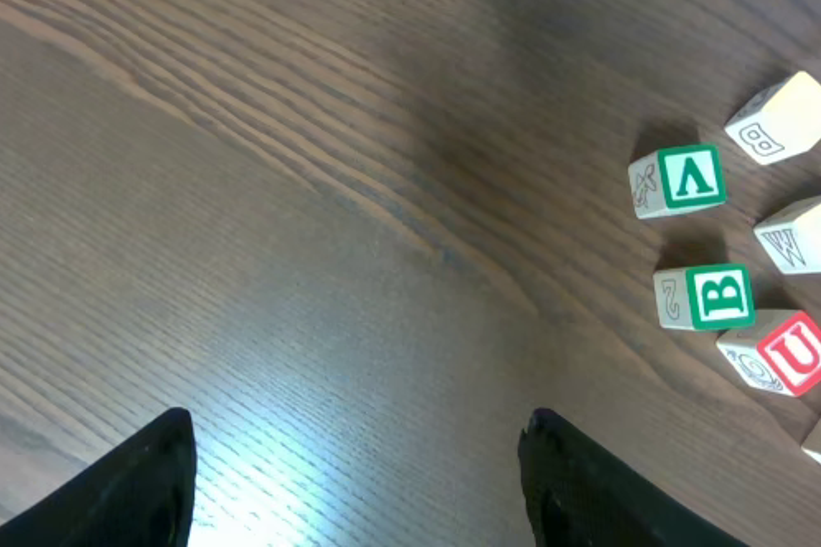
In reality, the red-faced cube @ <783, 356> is 0.042 m wide.
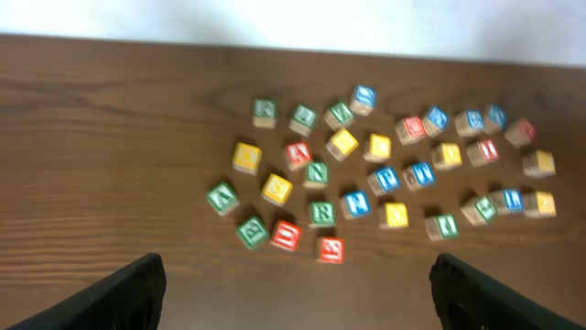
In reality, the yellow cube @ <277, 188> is 0.034 m wide.
